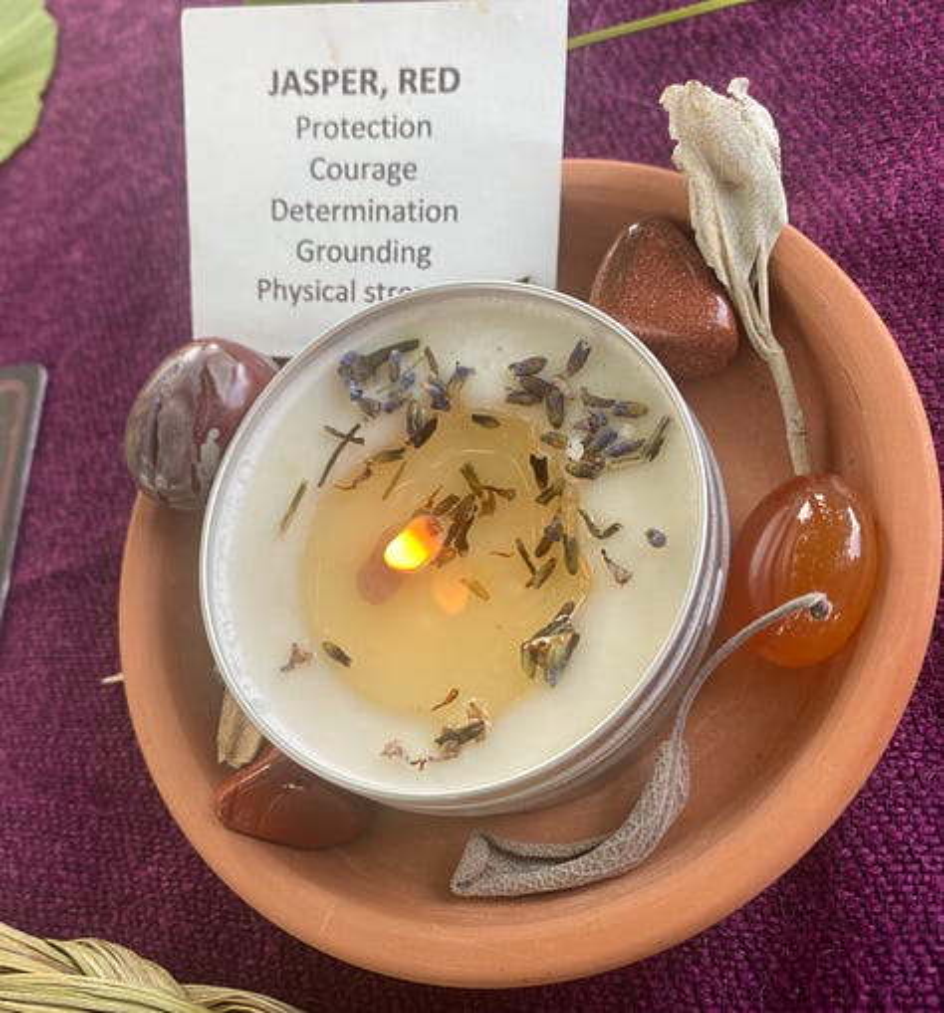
how wide the orange carnelian stone at pixel (805, 564) is? 0.019 m.
the white candle in tin at pixel (478, 564) broader than 0.028 m Yes.
gripper aperture needed for the metal candle tin at pixel (275, 606)? 0.073 m.
Okay, and how long is the polished brown stone at pixel (668, 299)? 0.025 m.
